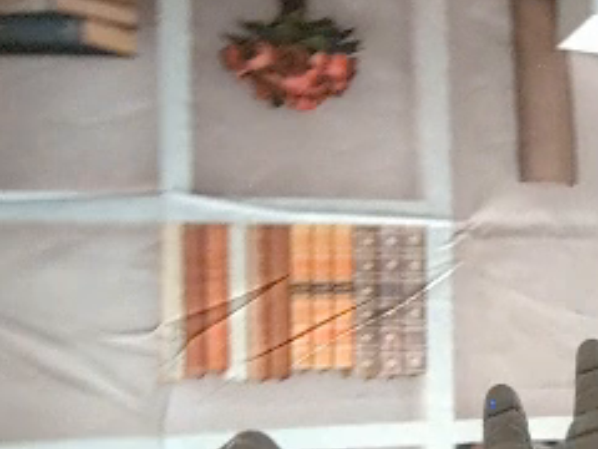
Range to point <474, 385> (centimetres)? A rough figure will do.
roughly 40 centimetres
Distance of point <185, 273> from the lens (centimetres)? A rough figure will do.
roughly 43 centimetres
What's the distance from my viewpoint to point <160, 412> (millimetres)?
roughly 426 millimetres
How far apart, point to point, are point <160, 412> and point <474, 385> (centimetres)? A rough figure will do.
roughly 23 centimetres
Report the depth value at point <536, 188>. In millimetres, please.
roughly 417 millimetres
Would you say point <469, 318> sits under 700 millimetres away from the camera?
yes
